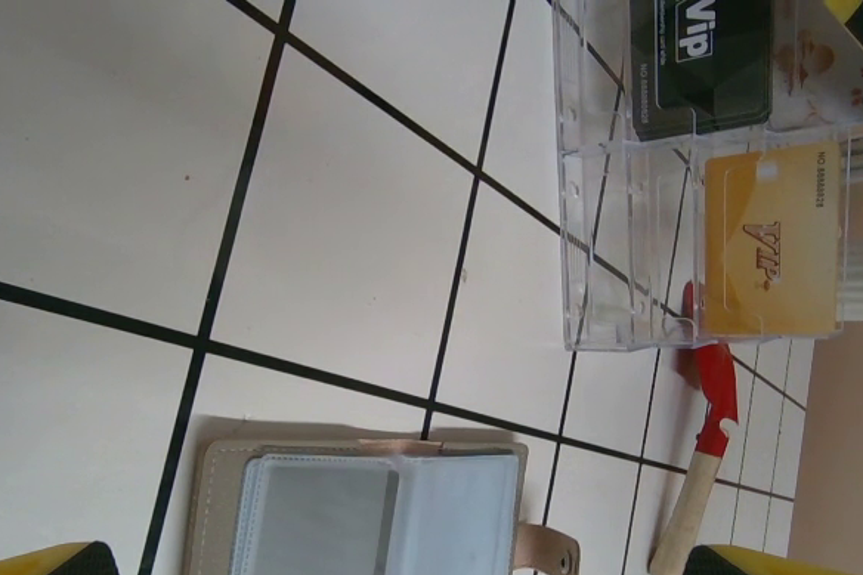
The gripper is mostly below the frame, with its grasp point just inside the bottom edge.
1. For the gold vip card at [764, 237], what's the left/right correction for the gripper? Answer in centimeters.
17.6 cm to the right
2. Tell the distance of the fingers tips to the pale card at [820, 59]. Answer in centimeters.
about 31.2 cm
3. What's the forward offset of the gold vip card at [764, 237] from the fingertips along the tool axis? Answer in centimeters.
about 20.6 cm
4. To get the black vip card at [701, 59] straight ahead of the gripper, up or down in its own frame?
up
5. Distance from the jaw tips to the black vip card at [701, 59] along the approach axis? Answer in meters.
about 0.226 m
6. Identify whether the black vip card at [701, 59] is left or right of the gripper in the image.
right
